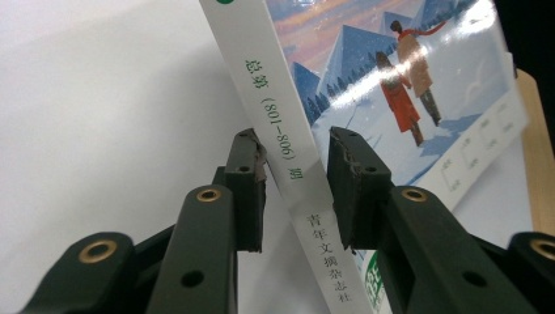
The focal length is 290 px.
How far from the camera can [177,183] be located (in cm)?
17.2

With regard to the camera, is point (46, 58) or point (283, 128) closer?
point (283, 128)

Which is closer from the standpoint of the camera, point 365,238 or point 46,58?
point 365,238

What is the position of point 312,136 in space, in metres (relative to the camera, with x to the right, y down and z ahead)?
(0.012, -0.007, 0.096)

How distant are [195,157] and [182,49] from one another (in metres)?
0.135

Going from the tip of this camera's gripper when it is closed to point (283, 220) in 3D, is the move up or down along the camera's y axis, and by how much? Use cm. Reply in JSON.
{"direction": "down", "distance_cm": 3.0}

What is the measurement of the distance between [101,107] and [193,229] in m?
0.185

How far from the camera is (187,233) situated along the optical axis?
6.1 cm

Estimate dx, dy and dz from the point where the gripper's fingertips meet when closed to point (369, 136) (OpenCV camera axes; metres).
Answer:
(0.034, -0.017, 0.019)

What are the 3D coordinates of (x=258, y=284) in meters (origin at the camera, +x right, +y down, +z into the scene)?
(-0.009, 0.064, 0.142)

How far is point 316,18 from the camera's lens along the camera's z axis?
4.48 inches

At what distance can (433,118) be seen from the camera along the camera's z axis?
0.554 ft

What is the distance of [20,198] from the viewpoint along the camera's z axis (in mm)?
152

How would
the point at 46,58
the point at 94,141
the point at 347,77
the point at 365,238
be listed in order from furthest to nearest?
the point at 46,58
the point at 94,141
the point at 347,77
the point at 365,238

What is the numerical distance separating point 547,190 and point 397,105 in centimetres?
20.9

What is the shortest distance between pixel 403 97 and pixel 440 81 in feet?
0.135

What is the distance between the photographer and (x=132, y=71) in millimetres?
235

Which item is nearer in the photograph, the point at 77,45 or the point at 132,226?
the point at 132,226

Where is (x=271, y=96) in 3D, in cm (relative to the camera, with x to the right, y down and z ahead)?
(-0.2, -2.0, 9.3)

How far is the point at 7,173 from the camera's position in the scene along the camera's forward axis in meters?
0.160

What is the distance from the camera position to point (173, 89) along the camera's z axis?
22.7 centimetres

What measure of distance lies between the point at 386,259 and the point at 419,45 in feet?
0.481

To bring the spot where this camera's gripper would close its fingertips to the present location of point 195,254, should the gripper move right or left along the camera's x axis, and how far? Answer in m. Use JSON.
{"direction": "left", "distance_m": 0.025}

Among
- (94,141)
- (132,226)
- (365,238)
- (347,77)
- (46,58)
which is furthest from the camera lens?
(46,58)

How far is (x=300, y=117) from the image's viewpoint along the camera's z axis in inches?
3.67

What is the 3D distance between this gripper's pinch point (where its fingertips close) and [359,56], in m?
0.065
